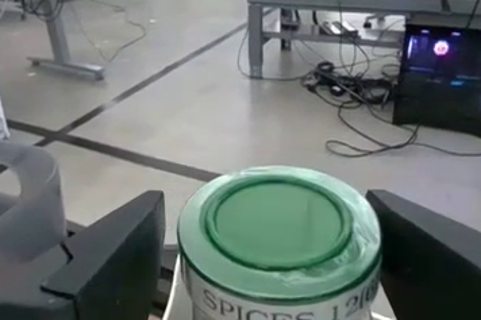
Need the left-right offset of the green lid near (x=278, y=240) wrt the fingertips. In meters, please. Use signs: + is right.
+0.001
